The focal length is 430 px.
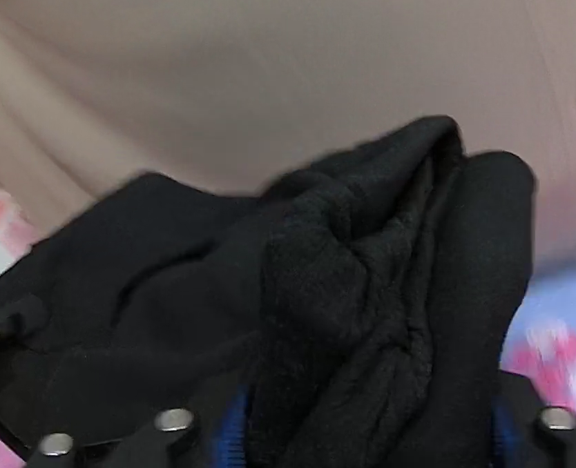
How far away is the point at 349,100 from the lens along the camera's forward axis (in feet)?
0.88

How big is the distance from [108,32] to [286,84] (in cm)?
16.7

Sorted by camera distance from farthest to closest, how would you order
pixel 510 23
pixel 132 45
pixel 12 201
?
pixel 12 201, pixel 132 45, pixel 510 23

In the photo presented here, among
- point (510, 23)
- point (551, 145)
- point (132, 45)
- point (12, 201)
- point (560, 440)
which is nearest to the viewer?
point (560, 440)

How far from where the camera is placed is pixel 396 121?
0.27 metres

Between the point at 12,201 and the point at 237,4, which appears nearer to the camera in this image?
the point at 237,4

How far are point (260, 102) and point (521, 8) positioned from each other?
0.613ft

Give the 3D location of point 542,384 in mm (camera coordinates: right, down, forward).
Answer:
(189, 118, 267)

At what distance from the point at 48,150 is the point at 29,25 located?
0.17 metres

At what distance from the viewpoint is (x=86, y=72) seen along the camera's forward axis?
34.3cm

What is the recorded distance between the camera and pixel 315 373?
9.0cm

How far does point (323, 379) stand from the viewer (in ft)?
0.29

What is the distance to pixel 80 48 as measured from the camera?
1.068ft

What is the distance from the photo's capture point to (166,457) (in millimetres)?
70

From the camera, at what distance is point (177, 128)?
0.34 metres

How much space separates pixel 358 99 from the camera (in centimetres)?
26.6

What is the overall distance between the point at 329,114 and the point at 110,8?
0.20 meters

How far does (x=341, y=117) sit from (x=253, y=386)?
0.727 ft

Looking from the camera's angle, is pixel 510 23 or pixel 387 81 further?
pixel 387 81

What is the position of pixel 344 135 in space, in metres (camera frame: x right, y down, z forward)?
(0.038, -0.068, 0.286)

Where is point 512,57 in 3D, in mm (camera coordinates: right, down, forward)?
(133, -109, 215)

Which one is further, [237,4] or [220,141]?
[220,141]

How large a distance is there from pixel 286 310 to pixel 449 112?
0.703 ft
